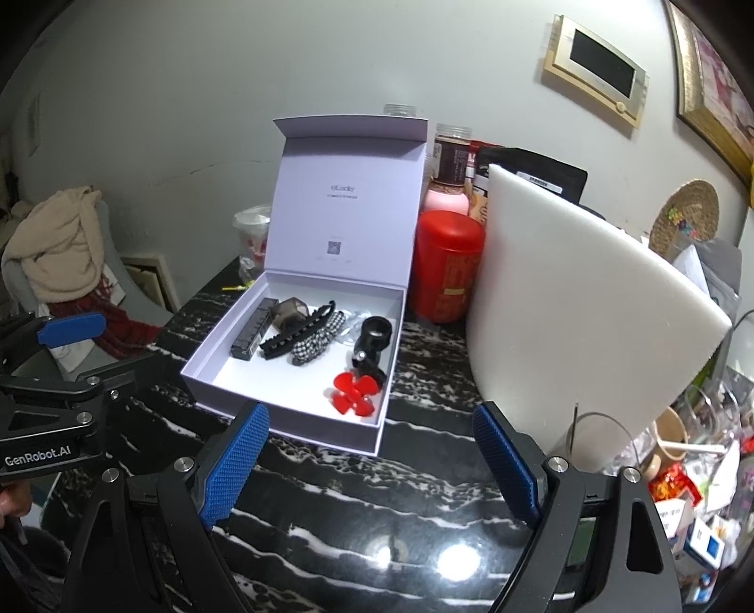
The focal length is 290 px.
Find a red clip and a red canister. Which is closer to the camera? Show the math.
Red clip: pixel (352, 392), depth ≈ 30.0 cm
Red canister: pixel (448, 245), depth ≈ 35.4 cm
Compare the depths: 30.0 < 35.4
Closer: red clip
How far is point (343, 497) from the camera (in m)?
0.24
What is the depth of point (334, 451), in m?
0.28
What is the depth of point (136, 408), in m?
0.28
